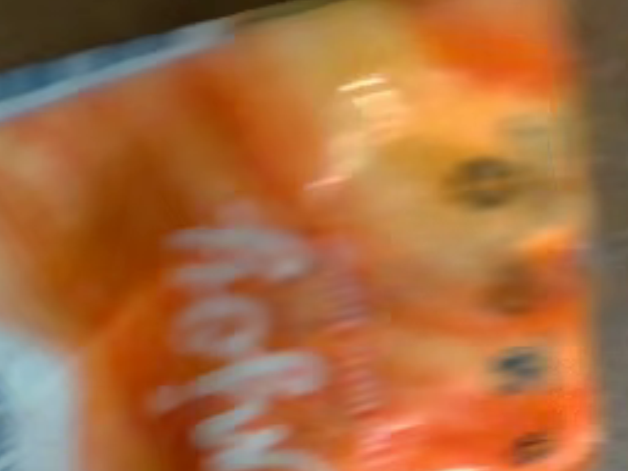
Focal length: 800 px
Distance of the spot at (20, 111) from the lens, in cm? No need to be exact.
6 cm
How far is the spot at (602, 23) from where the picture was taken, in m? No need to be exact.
0.09 m
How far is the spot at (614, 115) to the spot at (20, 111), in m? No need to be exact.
0.07 m
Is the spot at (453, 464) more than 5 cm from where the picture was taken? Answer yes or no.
yes
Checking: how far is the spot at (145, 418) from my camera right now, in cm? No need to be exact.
7 cm
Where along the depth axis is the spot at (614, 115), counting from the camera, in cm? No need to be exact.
10 cm
